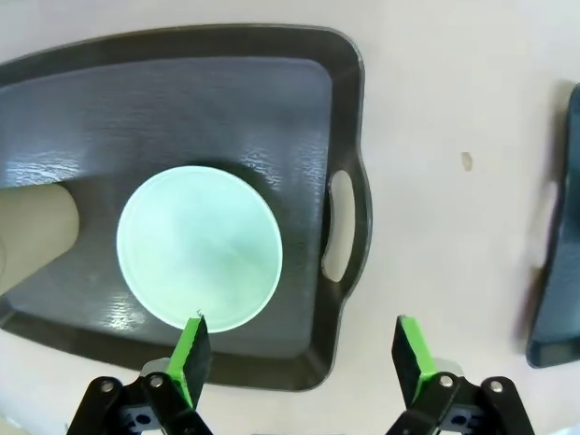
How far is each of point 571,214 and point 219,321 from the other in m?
0.333

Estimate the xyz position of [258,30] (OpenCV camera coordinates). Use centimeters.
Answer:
(-2.3, -13.2, 21.4)

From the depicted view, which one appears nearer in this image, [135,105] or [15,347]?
[135,105]

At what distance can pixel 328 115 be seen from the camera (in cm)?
24.7

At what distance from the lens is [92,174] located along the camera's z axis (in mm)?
260

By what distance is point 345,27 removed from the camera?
235mm

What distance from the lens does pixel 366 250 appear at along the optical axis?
0.229 metres

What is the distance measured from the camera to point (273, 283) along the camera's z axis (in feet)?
0.706

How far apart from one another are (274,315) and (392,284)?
0.343 ft

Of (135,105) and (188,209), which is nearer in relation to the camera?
(188,209)

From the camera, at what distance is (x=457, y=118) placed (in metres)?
0.245

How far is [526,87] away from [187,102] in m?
0.291

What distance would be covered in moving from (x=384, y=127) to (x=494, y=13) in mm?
158

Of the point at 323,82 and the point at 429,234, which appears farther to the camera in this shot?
the point at 429,234

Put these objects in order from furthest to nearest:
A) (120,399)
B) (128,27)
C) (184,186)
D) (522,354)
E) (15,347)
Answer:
1. (15,347)
2. (522,354)
3. (128,27)
4. (184,186)
5. (120,399)

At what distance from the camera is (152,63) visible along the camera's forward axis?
24.2cm

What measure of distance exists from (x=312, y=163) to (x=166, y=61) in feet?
0.475

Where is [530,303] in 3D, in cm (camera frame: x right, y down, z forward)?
(24.2, 8.6, 27.4)

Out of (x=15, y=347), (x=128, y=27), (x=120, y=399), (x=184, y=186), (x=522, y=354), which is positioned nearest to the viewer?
(x=120, y=399)

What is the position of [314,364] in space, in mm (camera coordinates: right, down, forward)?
(21, 127, 275)

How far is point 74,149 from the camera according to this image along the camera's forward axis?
0.255m

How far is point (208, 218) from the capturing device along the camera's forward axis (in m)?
0.225

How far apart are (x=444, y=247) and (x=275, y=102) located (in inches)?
7.15
